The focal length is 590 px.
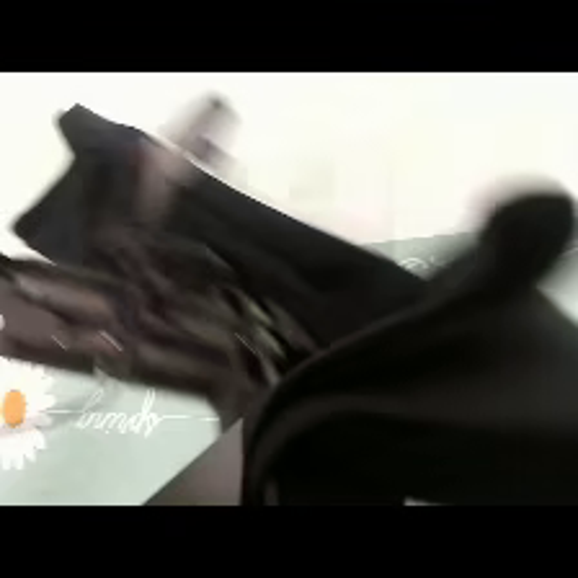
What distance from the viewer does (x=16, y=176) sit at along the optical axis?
2.174 feet

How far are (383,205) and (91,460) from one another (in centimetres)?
34.9

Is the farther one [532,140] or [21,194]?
[21,194]

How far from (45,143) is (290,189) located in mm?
319

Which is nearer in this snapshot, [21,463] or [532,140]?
[532,140]

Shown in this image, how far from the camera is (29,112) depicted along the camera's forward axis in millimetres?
667

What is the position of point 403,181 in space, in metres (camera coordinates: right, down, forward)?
(0.111, -0.101, 0.429)

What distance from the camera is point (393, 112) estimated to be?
440 mm

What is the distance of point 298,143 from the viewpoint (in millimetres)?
478

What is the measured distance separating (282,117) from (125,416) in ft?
0.97

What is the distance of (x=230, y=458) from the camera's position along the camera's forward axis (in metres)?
0.16

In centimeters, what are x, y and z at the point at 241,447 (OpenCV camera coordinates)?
(-0.3, 3.6, 16.6)

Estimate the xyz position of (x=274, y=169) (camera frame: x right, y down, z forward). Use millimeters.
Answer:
(20, -125, 486)

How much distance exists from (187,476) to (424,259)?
1.037 ft

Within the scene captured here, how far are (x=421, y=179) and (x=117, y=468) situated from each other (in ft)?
1.17

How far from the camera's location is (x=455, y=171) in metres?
0.41

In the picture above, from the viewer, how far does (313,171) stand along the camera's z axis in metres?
0.47

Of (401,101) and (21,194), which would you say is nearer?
(401,101)

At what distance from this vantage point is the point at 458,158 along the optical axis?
412 mm

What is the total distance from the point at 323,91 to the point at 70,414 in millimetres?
375

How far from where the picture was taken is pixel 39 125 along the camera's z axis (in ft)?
2.15
